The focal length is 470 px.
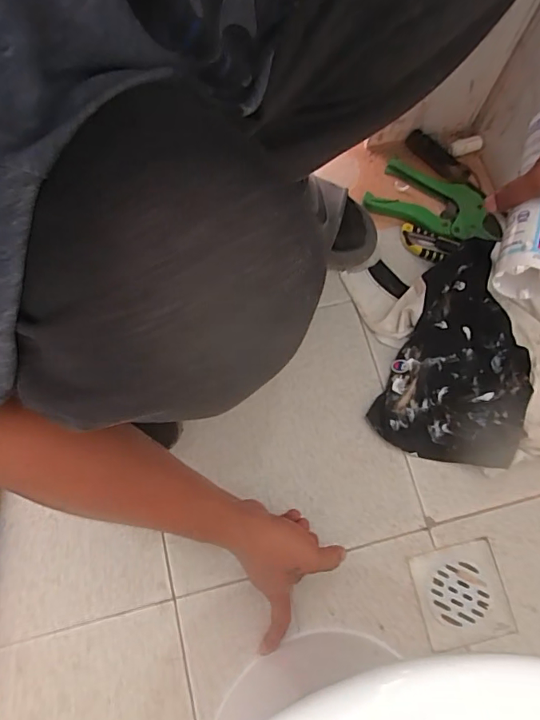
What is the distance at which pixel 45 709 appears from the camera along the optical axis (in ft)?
1.506

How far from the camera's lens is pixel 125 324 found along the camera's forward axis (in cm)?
18.7

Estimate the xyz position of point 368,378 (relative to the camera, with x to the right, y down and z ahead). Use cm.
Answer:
(12.5, 2.5, 59.2)

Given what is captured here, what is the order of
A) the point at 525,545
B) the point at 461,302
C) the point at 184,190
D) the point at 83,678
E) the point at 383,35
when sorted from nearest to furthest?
the point at 184,190 → the point at 383,35 → the point at 83,678 → the point at 525,545 → the point at 461,302

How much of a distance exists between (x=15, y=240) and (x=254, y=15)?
8.40 inches

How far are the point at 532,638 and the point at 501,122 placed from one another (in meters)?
0.644

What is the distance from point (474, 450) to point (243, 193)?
1.548 ft

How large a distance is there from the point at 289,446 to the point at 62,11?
0.454 m

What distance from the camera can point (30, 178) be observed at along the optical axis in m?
0.196

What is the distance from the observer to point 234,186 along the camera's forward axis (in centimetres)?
18.1

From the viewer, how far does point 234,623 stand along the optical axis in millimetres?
493

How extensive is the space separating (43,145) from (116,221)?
4.6 cm

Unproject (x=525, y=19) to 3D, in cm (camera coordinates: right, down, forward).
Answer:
(30.7, -40.7, 58.3)

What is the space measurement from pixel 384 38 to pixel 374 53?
15mm

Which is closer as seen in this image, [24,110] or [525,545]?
[24,110]

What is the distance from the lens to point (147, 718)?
0.461 metres

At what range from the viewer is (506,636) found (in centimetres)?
49.7

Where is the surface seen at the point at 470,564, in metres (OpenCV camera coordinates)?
(0.230, 0.236, 0.525)

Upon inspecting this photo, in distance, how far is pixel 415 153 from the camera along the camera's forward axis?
70.3 centimetres

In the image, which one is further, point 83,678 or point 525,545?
point 525,545

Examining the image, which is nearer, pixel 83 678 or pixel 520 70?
pixel 83 678

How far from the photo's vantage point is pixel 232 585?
50.5 centimetres

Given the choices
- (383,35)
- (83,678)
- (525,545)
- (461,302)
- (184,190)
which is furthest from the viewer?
(461,302)
